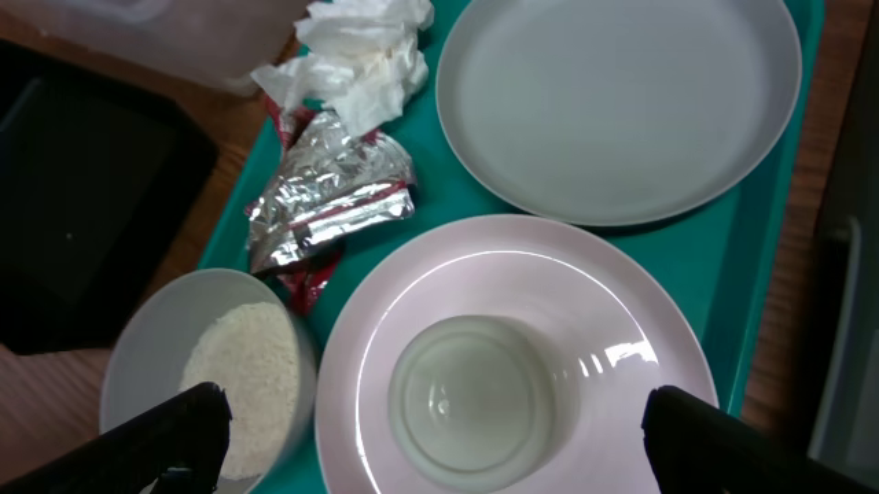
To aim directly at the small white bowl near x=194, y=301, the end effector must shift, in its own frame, down.
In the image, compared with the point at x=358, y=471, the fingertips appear higher.
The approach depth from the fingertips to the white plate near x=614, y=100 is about 20 centimetres.
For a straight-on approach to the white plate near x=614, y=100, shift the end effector 10 centimetres to the right and 4 centimetres up.
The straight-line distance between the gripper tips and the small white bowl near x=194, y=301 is 22 centimetres.
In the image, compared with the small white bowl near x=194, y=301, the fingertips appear lower.
